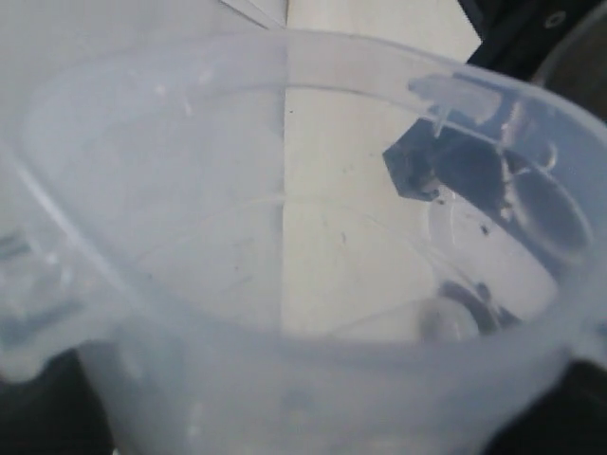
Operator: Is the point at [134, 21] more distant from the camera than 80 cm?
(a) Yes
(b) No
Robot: b
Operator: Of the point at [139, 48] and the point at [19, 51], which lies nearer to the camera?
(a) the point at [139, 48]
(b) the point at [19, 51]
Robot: b
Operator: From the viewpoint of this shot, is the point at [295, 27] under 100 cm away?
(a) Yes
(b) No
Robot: a
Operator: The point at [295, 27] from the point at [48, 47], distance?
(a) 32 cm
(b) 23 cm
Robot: a
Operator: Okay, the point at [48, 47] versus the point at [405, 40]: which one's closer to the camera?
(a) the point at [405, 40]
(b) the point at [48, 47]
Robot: a
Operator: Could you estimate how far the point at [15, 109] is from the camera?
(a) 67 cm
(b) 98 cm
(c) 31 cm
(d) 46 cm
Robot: d
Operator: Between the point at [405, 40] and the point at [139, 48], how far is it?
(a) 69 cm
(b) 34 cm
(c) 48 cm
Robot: b
